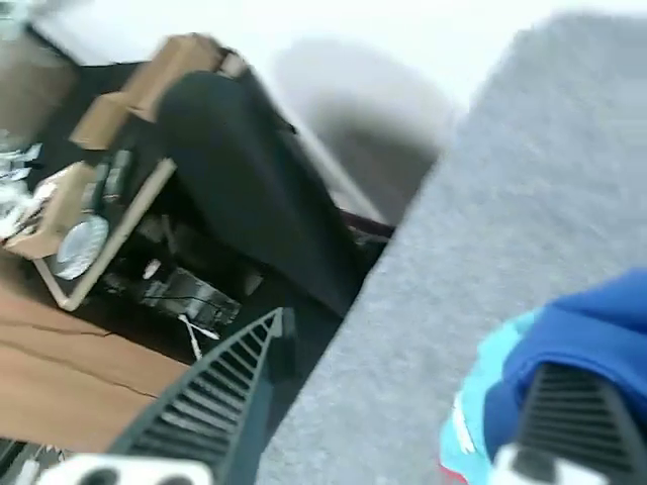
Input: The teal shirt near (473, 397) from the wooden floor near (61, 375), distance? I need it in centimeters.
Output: Somewhere around 109.5 centimeters.
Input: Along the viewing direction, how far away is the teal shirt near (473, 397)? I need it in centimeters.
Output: The depth is 30.4 centimeters.
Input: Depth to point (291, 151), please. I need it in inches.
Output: Roughly 21.8 inches from the viewpoint.
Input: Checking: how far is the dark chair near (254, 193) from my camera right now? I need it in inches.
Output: Depth: 23.5 inches.
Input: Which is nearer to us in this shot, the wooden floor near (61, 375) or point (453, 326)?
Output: Point (453, 326), by the look of it.
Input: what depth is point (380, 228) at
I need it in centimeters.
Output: Depth: 131.4 centimeters.
